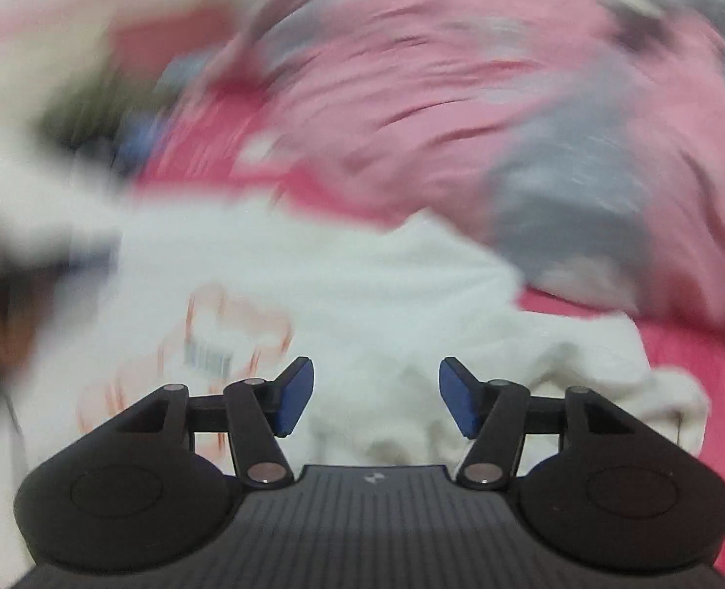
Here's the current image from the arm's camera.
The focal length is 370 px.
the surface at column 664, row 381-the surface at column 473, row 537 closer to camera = The surface at column 473, row 537
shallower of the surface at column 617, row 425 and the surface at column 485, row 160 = The surface at column 617, row 425
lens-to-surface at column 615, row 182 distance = 22 centimeters
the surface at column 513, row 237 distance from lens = 28 centimeters
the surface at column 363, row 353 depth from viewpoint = 22 centimeters
